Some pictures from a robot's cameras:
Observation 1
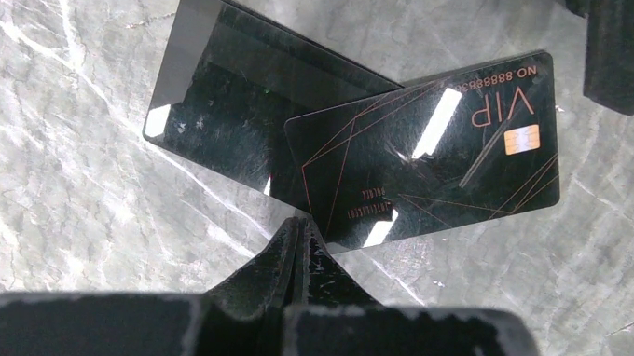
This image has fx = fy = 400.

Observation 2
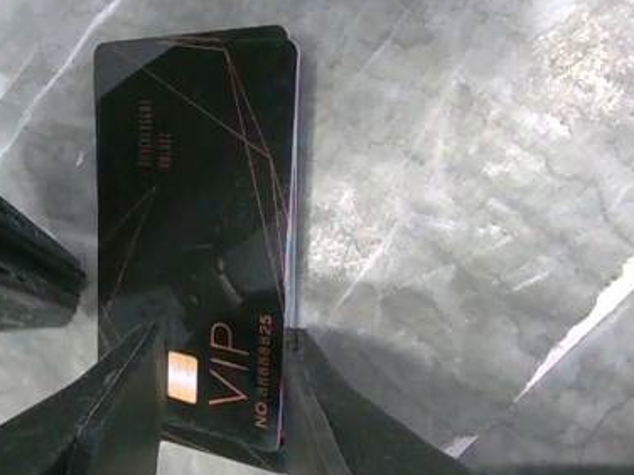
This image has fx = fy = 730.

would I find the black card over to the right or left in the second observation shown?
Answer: Left.
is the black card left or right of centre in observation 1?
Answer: Right.
